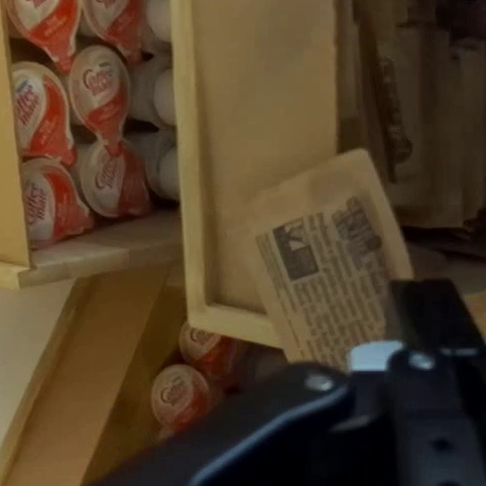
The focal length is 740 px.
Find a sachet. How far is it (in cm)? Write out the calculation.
Location: (327, 258)
Opposite edges: (259, 296), (401, 237)
Size in the image = √((401 - 259)² + (296 - 237)²) = 154 px
Physical size ≈ 3.9 cm
Depth = focal length × physical size / size in the image = 740 × 3.9 / 154 = 18.7 cm
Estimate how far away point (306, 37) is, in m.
0.188
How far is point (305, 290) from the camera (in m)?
0.186
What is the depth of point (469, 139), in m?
0.272
